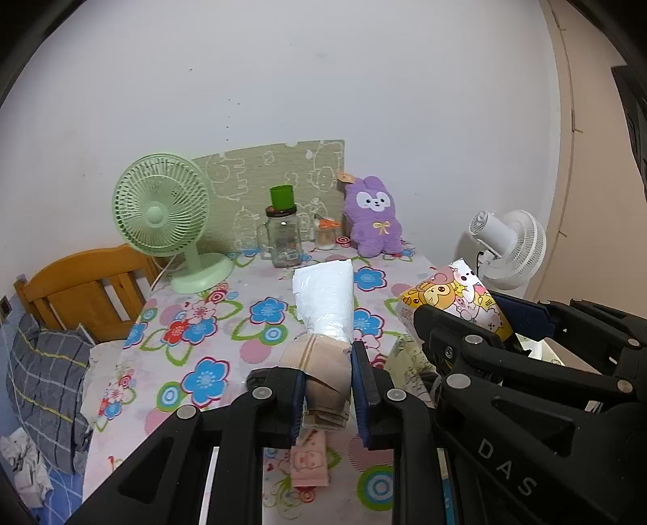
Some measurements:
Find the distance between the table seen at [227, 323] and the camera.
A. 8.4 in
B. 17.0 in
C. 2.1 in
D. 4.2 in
B.
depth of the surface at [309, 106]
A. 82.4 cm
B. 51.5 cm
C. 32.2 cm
B.
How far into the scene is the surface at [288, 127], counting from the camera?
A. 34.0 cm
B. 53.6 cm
B.
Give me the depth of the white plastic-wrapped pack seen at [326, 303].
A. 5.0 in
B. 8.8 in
A.
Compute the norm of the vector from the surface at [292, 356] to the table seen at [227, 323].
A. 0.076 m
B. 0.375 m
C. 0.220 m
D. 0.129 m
B.
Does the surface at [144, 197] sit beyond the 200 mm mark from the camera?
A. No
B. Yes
B.
